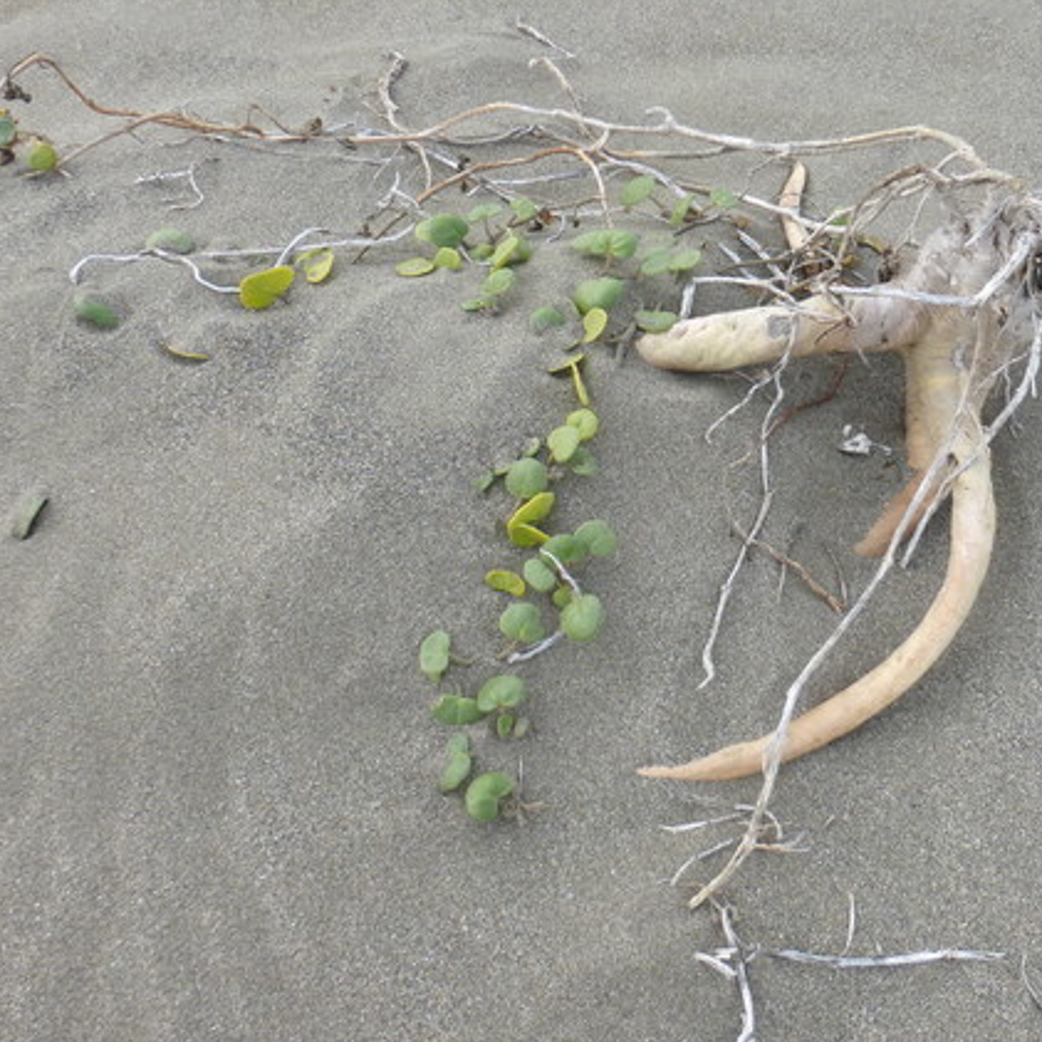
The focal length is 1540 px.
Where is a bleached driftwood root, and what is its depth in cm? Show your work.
Position in the image: (941, 431)
Edges: (813, 748), (951, 223)
Size in pixels = sqrt((951 - 813)**2 + (748 - 223)**2) = 543 px
True size ~ 28.0 cm
Distance = focal length * true size / size in pixels = 1540 * 28.0 / 543 = 79.4 cm
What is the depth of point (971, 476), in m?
0.785
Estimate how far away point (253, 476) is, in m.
0.782
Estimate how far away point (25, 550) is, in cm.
75.3
